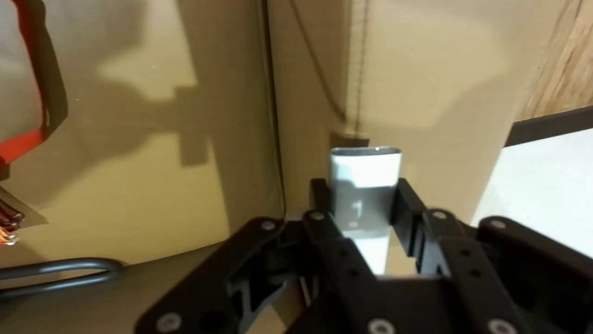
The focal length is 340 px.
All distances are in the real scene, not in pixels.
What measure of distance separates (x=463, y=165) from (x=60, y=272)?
1.869 ft

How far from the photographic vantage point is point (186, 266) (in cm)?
55.5

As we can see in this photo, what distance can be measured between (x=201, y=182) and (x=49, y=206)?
18.0cm

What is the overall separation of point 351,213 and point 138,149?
322mm

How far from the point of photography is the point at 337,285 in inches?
3.32

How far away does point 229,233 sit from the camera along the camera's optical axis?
55.8cm

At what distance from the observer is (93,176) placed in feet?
1.324

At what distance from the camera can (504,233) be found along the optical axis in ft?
0.376

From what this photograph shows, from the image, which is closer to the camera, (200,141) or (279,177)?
(200,141)

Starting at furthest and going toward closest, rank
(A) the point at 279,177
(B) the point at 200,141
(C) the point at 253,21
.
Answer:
(A) the point at 279,177
(B) the point at 200,141
(C) the point at 253,21

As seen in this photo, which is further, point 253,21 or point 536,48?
point 253,21

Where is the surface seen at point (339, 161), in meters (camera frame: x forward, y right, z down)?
(0.149, 0.018, -0.003)

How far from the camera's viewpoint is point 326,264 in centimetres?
9.2

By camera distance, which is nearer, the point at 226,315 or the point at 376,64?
the point at 226,315

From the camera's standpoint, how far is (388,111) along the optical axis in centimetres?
16.3

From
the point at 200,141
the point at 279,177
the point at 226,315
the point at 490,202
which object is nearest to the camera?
the point at 226,315

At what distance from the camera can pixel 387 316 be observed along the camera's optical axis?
2.84 inches

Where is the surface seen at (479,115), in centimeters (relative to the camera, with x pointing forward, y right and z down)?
(17.9, 9.5, -2.7)

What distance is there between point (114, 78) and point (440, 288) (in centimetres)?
35.4

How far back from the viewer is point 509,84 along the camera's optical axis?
0.559ft

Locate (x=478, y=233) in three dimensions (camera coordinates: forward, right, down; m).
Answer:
(0.122, 0.065, 0.024)

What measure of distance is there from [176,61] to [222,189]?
195 mm

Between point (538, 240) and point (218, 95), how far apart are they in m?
0.336
